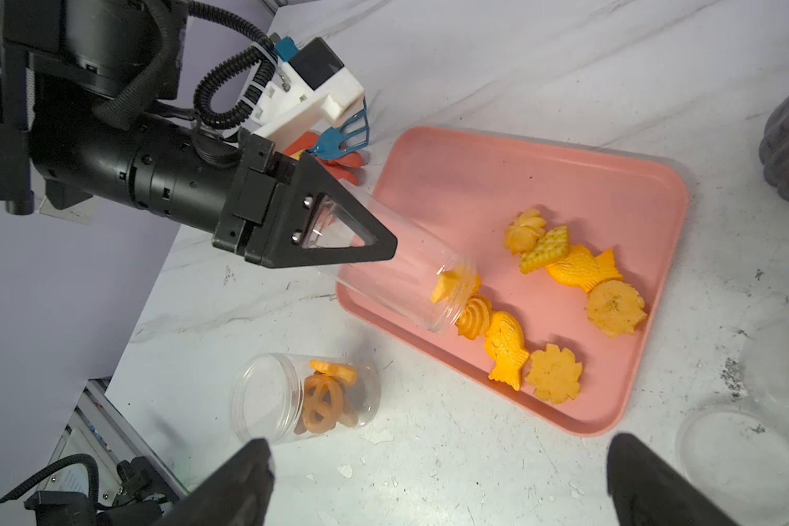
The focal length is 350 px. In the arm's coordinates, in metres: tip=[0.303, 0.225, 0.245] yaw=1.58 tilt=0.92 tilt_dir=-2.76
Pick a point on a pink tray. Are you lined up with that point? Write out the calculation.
Pink tray: pixel (621, 200)
Where the gripper would land if lowered vertically: (557, 421)
Error right in the picture ≈ 0.074 m
Error up in the picture ≈ 0.168 m
Picture right, in the arm's axes = (cos(yaw), sin(yaw)) = (cos(1.58), sin(1.58)) = (-0.009, 1.000)
Picture up, in the arm's axes = (-sin(yaw), cos(yaw)) = (-1.000, -0.009)
Move = error right * picture right + error up * picture up = 0.074 * (-0.009, 1.000) + 0.168 * (-1.000, -0.009) = (-0.169, 0.072) m
Target = tip + move = (0.303, 0.225) + (-0.169, 0.072) = (0.134, 0.297) m
Distance to move = sqrt((-0.169)^2 + 0.072^2) = 0.184 m
Lined up (within 0.02 m)? 0.184 >= 0.02, so no
